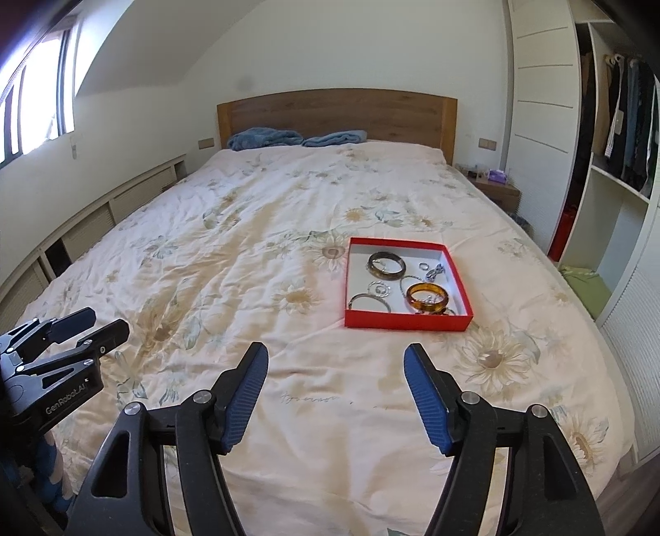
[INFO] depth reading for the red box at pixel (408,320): 36.8 centimetres
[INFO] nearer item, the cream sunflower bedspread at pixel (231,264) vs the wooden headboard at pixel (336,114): The cream sunflower bedspread
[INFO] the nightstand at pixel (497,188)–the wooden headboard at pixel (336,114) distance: 128.4 centimetres
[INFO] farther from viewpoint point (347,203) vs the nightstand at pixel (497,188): The nightstand at pixel (497,188)
